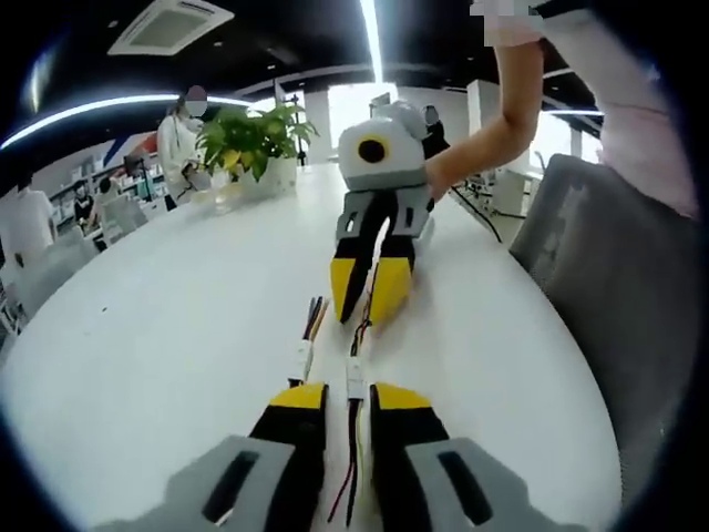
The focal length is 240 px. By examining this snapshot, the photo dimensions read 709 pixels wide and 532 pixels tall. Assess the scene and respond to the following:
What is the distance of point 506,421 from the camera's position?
9.8 cm

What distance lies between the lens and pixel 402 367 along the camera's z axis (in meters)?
0.15

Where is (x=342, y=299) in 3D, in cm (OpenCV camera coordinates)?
(-0.7, 1.7, 15.8)

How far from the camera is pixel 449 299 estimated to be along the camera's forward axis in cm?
20.7

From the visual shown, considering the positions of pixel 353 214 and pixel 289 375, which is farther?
pixel 353 214

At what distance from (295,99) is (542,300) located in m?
2.21

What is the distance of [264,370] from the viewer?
0.15 m

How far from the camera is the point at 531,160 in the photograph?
289.1cm

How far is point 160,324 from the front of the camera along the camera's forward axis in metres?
0.19

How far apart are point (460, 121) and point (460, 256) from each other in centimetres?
537.6

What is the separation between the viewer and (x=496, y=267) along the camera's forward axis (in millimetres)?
250

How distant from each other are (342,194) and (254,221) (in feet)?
0.87

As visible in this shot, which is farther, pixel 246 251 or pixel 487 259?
pixel 246 251

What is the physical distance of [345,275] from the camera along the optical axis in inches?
6.59

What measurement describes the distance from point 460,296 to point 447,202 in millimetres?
391

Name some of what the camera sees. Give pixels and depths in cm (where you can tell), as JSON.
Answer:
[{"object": "potted plant", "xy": [261, 139], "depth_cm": 52.4}, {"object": "grey mesh chair", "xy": [620, 288]}, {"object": "white table", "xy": [165, 333], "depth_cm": 17.7}]

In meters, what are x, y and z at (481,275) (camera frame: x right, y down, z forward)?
(0.145, 0.001, 0.238)
